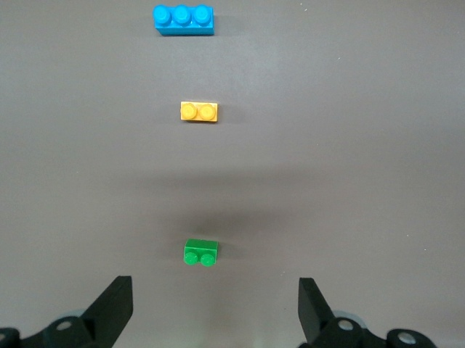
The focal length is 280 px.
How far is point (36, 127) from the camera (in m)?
0.521
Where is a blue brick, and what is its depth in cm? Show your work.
Location: (182, 19)
Edges: (154, 19), (213, 19)
Size in the image = 213 - 154 = 59 px
Physical size: about 9.2 cm
Distance from the camera = focal length * physical size / size in the image = 280 * 9.2 / 59 = 43.7 cm
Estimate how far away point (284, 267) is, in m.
0.594
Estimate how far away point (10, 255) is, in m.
0.576
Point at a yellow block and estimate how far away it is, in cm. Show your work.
Location: (192, 110)
Edges: (180, 110), (216, 112)
Size in the image = sqrt((216 - 180)^2 + (112 - 110)^2) = 36 px
Physical size: about 6.1 cm
Distance from the camera = focal length * physical size / size in the image = 280 * 6.1 / 36 = 47.4 cm
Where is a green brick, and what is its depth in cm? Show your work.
Location: (199, 250)
Edges: (184, 251), (216, 254)
Size in the image = sqrt((216 - 184)^2 + (254 - 251)^2) = 32 px
Physical size: about 6.2 cm
Distance from the camera = focal length * physical size / size in the image = 280 * 6.2 / 32 = 54.2 cm
